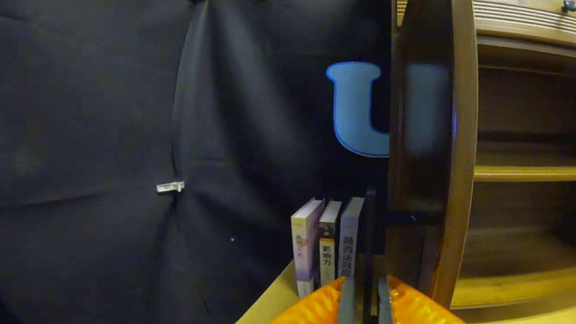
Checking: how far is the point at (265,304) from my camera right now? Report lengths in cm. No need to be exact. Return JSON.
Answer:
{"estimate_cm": 60}
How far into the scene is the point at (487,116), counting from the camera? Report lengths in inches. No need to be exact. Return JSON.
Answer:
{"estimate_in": 23}
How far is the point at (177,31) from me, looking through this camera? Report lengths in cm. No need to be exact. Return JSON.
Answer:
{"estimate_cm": 81}
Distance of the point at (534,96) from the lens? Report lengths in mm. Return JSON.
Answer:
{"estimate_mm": 525}
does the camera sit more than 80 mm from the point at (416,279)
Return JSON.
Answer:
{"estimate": true}
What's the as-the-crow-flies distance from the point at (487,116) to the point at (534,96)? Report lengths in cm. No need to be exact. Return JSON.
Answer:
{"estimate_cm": 17}
